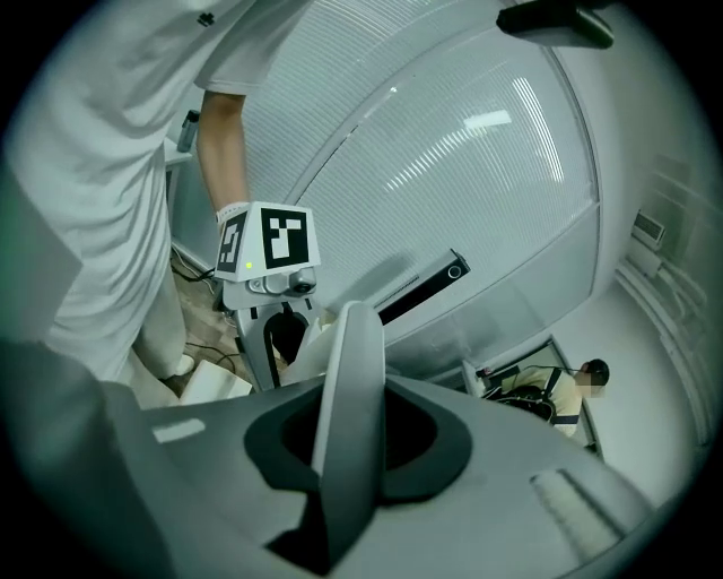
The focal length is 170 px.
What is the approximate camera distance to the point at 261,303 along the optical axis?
0.153 metres

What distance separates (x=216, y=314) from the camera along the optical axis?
0.964m

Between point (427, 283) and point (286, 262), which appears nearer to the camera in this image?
point (286, 262)

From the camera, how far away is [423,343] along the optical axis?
4.763ft

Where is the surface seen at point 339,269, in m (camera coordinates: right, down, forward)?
(-0.124, -0.130, 1.000)

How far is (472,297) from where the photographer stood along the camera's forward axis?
1.065m

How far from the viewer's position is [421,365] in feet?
5.781

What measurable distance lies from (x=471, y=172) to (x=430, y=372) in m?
2.029

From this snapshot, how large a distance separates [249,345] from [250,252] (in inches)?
3.36

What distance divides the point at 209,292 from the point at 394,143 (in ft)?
4.717

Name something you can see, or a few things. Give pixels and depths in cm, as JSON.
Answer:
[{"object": "curved wall", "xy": [473, 170], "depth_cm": 60.2}]

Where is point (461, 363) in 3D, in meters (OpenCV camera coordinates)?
(1.115, 0.793, 1.660)

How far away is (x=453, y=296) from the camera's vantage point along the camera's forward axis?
108.0cm

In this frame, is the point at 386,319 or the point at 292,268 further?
the point at 386,319

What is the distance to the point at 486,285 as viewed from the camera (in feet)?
3.278

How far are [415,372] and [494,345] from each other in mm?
936

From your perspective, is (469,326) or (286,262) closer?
(286,262)

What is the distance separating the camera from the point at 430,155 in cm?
59.2
